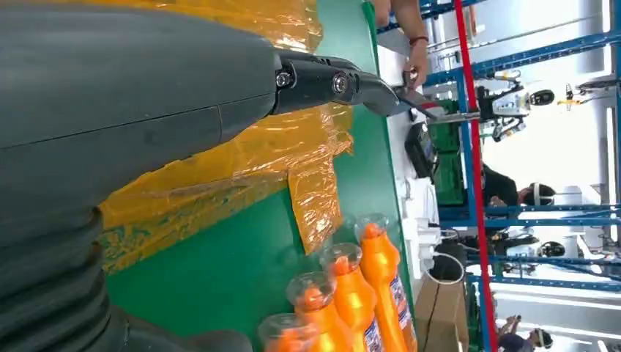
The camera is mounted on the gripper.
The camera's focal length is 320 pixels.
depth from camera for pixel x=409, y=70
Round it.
Pixel x=409, y=70 sits about 99 centimetres away.
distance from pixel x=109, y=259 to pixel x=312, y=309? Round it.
Roughly 23 centimetres.
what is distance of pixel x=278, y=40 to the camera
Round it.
Around 42 centimetres.
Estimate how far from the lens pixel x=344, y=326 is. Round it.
I'd say 42 centimetres.
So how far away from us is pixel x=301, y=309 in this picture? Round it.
I'd say 38 centimetres.
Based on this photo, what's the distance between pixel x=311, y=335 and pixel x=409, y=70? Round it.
Roughly 87 centimetres.
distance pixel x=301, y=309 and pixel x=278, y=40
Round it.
My estimate is 35 centimetres.
